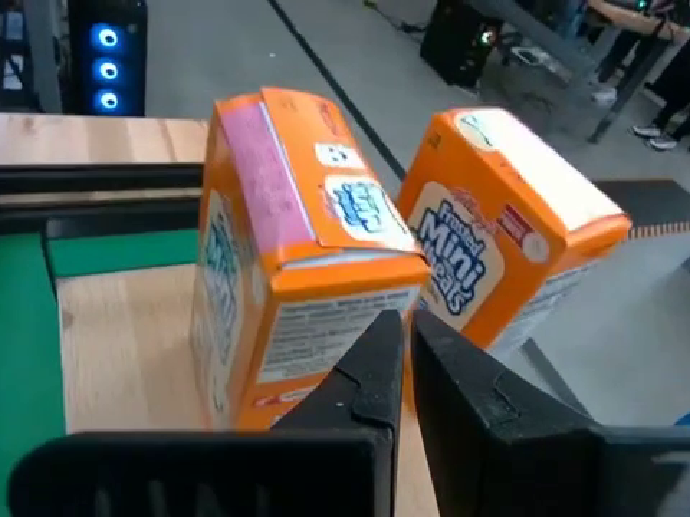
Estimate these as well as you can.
| range the surface at (542, 188) to the surface at (627, 282) | 2.34m |
| true distance the surface at (646, 190) to the surface at (567, 56) | 1.00m |
| distance between the surface at (247, 69) and the surface at (433, 36) | 1.40m |
| viewer distance to the surface at (433, 36) | 3.20m |
| the surface at (247, 69) observed depth | 2.56m |
| extra depth of the surface at (567, 56) over the surface at (542, 188) | 2.60m |
| camera-to-surface at (627, 282) distance | 2.11m |
| lens-to-surface at (646, 190) distance | 2.90m |
